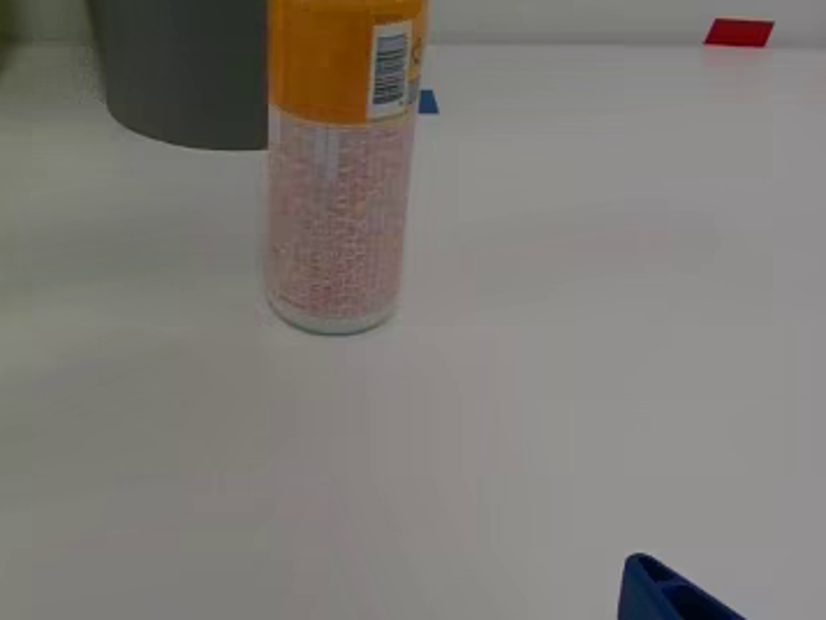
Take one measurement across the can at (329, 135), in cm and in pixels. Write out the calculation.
Physical size ~ 4.9 cm
Edges: (269, 133), (412, 140)
Size in pixels = sqrt((412 - 269)**2 + (140 - 133)**2) = 143 px
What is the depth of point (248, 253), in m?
0.397
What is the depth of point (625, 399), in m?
0.322
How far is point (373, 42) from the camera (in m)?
0.279
